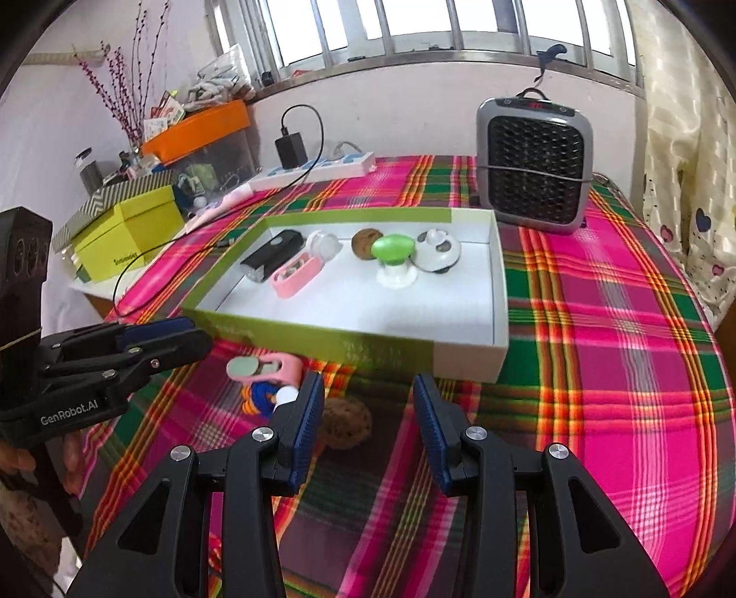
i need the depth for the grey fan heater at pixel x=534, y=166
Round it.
Approx. 0.20 meters.
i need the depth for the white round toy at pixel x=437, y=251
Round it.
Approx. 0.22 meters.
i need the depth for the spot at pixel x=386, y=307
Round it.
Approx. 0.21 meters.
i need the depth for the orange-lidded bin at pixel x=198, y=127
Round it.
Approx. 0.42 meters.
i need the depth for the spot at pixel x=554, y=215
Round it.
Approx. 0.22 meters.
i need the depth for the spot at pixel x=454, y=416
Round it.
Approx. 0.09 meters.
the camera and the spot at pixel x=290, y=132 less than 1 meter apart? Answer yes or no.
Yes.
